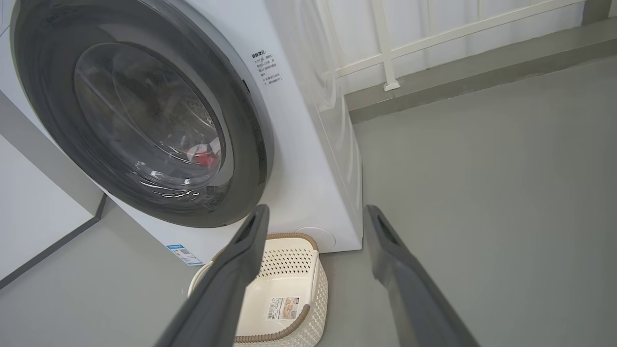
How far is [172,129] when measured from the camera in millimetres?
563

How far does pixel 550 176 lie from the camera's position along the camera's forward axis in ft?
1.863

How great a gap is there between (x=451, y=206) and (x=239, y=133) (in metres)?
0.561

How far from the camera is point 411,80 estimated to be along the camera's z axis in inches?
46.26

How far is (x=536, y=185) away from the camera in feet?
1.858

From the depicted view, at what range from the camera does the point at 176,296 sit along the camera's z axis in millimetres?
745

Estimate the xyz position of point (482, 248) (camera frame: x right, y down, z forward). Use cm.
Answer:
(37.6, 15.6, 50.2)

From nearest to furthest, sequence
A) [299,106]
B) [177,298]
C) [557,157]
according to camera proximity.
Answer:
[299,106] → [557,157] → [177,298]

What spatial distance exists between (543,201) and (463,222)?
0.597 feet

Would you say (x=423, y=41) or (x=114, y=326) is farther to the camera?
(x=423, y=41)

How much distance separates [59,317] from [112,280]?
22.8 cm

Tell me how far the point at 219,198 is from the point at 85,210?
1571mm

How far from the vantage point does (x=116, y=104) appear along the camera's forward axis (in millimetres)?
490

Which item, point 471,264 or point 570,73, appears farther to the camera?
point 570,73

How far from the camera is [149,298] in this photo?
2.581ft

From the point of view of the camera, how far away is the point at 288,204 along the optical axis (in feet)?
1.740

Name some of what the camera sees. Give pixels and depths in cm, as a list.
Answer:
- white railing (385, 53): 109.5 cm

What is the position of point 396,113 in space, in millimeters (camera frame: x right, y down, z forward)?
(423, -296, 1118)
